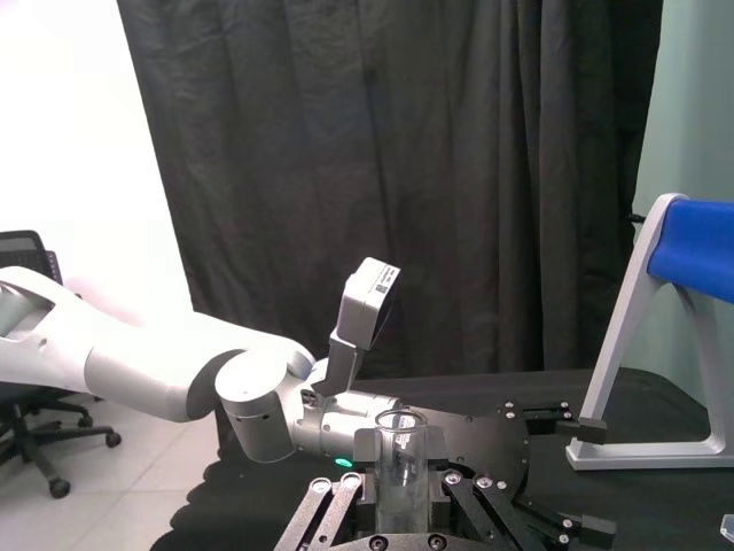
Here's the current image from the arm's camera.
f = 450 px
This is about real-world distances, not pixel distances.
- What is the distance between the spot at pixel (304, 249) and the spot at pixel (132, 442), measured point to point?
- Straight line: 1.30m.
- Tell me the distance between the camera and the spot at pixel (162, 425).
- The spot at pixel (162, 425) sits about 2.03m away.
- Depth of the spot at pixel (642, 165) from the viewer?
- Estimated at 1.15m.
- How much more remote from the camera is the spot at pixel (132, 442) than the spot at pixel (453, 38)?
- It's 0.88m deeper.
